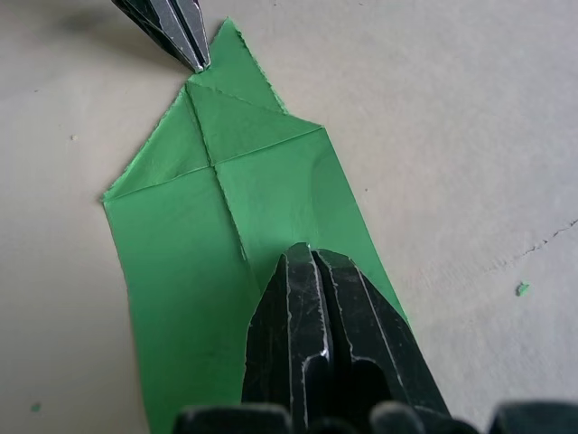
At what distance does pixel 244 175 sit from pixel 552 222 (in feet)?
0.32

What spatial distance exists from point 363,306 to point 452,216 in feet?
0.19

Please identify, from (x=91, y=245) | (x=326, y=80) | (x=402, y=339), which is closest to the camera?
(x=402, y=339)

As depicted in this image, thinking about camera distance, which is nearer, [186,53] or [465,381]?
[465,381]

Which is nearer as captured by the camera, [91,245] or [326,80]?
[91,245]

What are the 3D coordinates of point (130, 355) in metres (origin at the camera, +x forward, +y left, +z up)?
(0.098, 0.045, -0.039)

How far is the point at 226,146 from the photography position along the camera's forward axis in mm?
122

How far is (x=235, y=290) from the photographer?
0.339 ft

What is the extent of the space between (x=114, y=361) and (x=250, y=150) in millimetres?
76

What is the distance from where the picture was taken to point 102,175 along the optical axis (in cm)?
12.0

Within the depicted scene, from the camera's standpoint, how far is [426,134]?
0.12 meters

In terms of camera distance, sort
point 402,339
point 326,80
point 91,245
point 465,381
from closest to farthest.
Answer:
point 402,339 → point 465,381 → point 91,245 → point 326,80

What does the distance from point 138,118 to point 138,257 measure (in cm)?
5.3

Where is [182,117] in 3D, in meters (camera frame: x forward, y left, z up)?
(0.129, 0.039, 0.036)

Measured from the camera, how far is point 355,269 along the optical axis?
0.271ft

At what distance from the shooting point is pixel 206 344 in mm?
98

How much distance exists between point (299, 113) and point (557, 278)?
0.10m

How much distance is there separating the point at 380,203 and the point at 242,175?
46mm

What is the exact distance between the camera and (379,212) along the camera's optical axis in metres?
0.11

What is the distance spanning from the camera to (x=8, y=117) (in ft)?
0.41

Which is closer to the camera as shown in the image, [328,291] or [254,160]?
[328,291]

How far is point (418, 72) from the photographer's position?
5.24 inches

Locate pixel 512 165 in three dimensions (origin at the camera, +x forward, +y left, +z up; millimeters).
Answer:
(116, -74, 17)
